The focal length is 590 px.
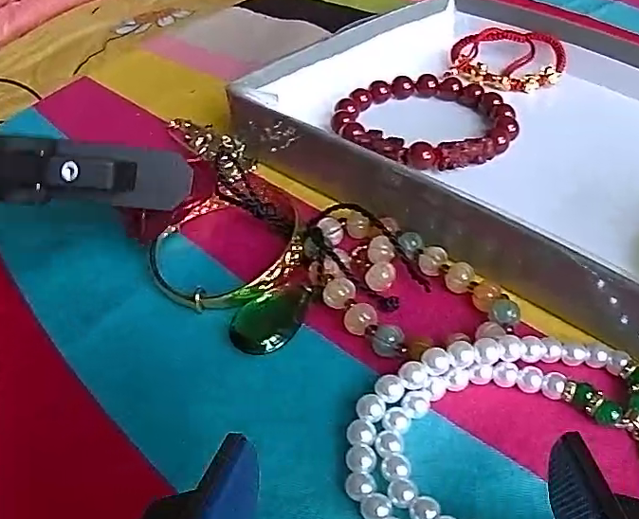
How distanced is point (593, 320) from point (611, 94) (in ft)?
0.56

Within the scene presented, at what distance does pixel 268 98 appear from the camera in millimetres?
256

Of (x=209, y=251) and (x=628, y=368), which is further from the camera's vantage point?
(x=209, y=251)

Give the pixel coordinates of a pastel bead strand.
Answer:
[381, 284]

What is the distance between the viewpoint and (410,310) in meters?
0.18

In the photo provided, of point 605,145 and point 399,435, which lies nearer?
point 399,435

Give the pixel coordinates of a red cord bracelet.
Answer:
[509,57]

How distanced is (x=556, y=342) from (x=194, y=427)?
0.356ft

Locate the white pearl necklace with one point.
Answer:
[391,483]

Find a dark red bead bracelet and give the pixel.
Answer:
(429, 123)

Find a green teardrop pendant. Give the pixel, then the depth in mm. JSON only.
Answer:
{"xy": [267, 327], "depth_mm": 179}

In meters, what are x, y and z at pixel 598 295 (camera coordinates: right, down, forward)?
(0.079, 0.010, 0.152)

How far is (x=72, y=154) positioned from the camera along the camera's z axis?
158mm

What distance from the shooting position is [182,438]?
159 millimetres

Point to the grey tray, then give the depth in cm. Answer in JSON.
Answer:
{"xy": [590, 284], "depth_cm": 15.3}

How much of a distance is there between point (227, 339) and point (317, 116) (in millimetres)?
128

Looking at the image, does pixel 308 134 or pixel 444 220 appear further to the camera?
pixel 308 134

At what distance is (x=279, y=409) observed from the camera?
0.534 feet

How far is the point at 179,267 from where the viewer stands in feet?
0.69

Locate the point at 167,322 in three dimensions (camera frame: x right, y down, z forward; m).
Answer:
(-0.052, 0.020, 0.192)

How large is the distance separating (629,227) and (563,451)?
0.13m

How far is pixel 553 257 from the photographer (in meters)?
0.16

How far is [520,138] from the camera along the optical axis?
0.801 feet
